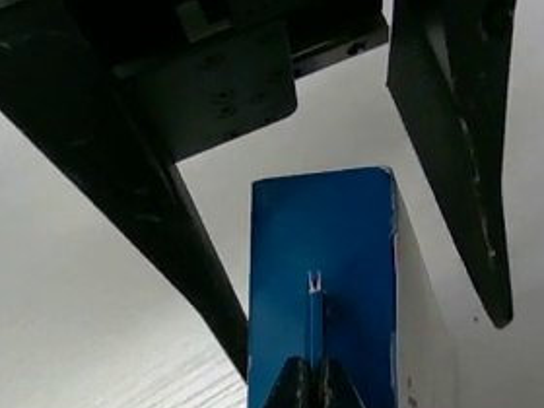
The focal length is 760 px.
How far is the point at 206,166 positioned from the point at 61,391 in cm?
13.6

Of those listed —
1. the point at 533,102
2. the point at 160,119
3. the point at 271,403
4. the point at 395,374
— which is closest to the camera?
the point at 271,403

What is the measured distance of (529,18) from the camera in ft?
1.300

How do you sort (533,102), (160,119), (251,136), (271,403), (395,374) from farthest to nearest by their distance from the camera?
(251,136) → (533,102) → (160,119) → (395,374) → (271,403)

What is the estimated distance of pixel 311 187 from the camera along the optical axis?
177 mm

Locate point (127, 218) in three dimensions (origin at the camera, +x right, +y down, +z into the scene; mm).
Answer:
(-30, 3, 162)

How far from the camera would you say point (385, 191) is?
0.568ft

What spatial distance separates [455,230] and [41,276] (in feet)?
0.874

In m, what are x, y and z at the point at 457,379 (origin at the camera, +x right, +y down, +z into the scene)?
(0.084, 0.079, 0.333)

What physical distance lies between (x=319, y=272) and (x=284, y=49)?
0.184ft

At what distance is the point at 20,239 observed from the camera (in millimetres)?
416

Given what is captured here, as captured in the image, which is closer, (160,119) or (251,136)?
(160,119)

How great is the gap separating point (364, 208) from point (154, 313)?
230 millimetres

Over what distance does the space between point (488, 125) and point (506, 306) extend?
0.051 metres

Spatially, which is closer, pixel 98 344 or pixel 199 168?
pixel 98 344

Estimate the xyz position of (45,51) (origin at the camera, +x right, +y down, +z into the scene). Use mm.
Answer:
(-38, -26, 134)

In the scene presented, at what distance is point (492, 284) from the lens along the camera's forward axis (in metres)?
0.190

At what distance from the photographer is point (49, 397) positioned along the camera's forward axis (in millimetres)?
377

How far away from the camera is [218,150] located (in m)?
0.408

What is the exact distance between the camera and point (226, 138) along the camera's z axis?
21.7cm

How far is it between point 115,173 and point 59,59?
2.8 centimetres

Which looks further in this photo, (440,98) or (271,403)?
(440,98)

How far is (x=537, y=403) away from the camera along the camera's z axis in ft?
1.055
